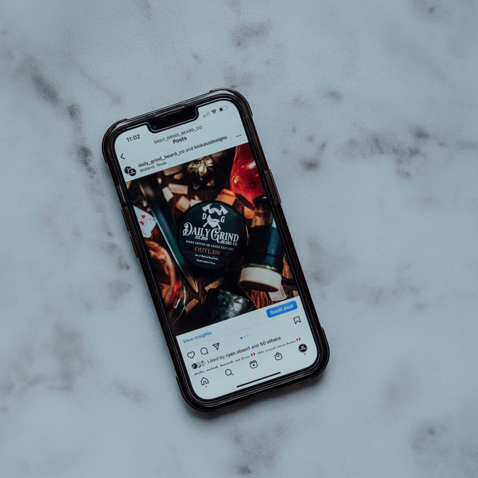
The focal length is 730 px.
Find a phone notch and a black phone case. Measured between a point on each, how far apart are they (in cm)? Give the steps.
Phone notch: at (172, 119), depth: about 36.7 cm
Black phone case: at (280, 225), depth: about 37.0 cm
Difference in the image plane: about 7.6 cm
Depth difference = 37.0 - 36.7 = 0.3 cm
Straight-line distance = sqrt(difference in the image plane^2 + depth difference^2) = sqrt(7.6^2 + 0.3^2) = 7.6 cm
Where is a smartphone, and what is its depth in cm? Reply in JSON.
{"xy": [215, 249], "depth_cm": 36.4}
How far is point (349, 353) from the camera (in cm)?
37.6
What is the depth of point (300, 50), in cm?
37.9
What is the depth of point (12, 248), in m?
0.374
